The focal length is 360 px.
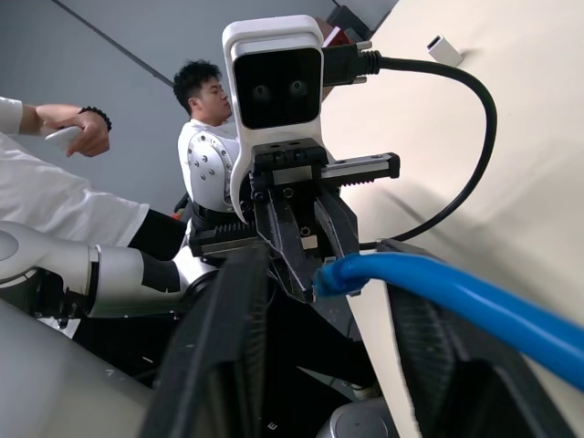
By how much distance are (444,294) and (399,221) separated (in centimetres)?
28.0

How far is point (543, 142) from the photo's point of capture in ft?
0.79

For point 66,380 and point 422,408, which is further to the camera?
point 66,380

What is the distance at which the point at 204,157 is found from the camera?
25.1cm

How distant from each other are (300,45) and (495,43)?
29.3 cm

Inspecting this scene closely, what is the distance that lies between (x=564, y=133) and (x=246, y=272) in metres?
0.25

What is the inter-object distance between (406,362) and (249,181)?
132 mm

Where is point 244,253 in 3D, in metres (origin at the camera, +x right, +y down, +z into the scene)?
(-0.010, 0.008, 0.086)

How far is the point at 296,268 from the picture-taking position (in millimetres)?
140

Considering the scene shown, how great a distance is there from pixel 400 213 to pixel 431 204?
0.117 feet

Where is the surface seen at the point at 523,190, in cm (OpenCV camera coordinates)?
(15.6, -1.9, 23.5)

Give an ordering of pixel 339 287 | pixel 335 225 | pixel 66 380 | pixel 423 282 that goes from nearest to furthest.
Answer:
pixel 423 282, pixel 339 287, pixel 335 225, pixel 66 380

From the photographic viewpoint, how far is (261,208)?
0.17 meters

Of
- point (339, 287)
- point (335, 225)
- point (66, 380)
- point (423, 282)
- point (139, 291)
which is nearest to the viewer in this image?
point (423, 282)

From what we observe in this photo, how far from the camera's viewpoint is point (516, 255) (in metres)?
0.22

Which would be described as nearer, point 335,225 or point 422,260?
point 422,260

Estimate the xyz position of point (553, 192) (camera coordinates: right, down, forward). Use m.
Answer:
(0.163, -0.016, 0.218)

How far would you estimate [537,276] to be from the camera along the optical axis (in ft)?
0.66

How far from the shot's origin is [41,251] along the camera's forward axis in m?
0.28

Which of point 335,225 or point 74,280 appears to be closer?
point 335,225

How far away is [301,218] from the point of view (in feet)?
0.59

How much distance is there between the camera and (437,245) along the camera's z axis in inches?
10.59
